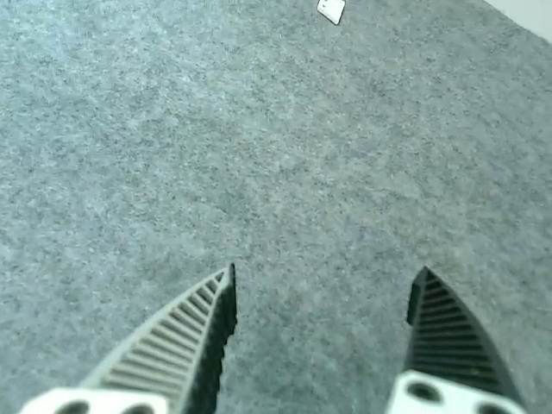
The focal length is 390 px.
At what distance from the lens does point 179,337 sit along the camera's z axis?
0.294 feet

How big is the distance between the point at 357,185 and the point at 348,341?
0.07 metres

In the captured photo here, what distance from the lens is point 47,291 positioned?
0.14 meters

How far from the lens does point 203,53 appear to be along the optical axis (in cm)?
20.0

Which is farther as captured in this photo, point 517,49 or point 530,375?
point 517,49

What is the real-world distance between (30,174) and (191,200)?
0.06 metres

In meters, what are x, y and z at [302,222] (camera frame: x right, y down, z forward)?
(0.016, 0.009, 0.181)

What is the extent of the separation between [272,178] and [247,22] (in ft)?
0.30

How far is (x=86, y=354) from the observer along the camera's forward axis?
0.14 metres

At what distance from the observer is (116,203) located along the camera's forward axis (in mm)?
161

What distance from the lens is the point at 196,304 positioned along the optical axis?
0.337 feet

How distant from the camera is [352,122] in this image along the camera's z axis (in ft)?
0.69

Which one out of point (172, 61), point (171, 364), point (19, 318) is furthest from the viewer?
point (172, 61)

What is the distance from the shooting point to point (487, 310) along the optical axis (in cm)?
19.3

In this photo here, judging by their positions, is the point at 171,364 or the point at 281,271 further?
the point at 281,271

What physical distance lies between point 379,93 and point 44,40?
0.17 meters

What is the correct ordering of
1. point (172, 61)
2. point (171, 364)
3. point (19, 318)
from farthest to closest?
point (172, 61) → point (19, 318) → point (171, 364)

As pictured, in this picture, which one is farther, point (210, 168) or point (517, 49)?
point (517, 49)

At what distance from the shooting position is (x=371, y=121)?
21.3 cm

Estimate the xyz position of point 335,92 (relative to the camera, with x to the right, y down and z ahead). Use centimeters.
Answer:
(3.7, -6.0, 21.4)

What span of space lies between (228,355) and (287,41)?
16.4cm

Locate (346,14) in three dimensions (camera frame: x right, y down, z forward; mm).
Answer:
(47, -112, 234)

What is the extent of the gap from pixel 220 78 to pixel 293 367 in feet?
0.46
